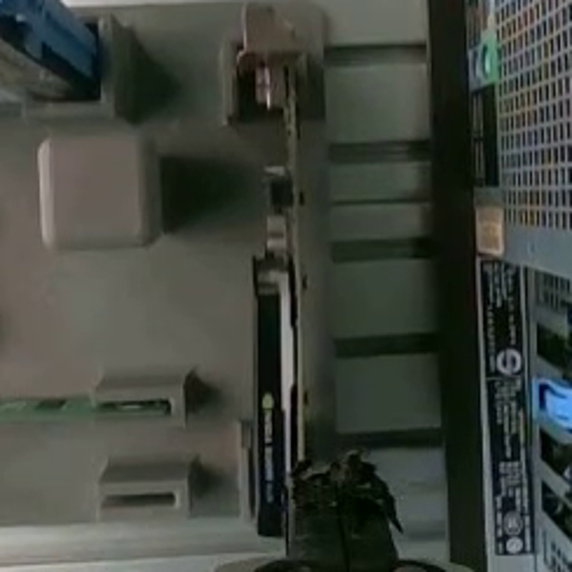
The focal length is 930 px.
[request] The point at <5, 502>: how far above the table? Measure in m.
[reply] Roughly 0.000 m
